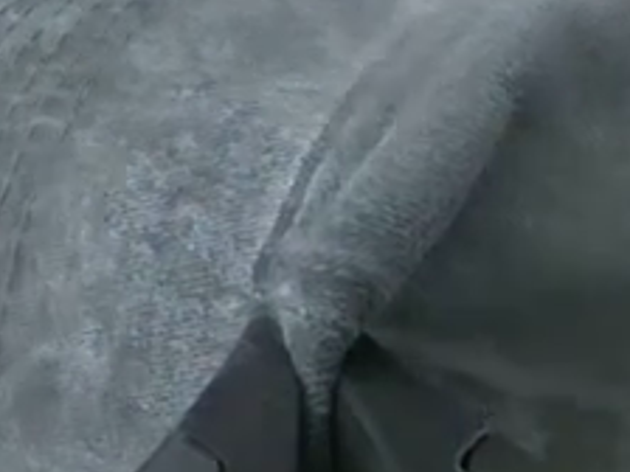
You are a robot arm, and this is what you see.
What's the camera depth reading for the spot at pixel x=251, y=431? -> Close to 3.0 in.
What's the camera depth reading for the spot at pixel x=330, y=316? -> Close to 4.0 in.
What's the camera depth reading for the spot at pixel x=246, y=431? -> Close to 3.0 in.
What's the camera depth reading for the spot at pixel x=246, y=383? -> Close to 3.4 in.
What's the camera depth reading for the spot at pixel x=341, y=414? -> Close to 3.4 in.
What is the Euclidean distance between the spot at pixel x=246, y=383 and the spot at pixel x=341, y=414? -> Best guess: 0.4 in.
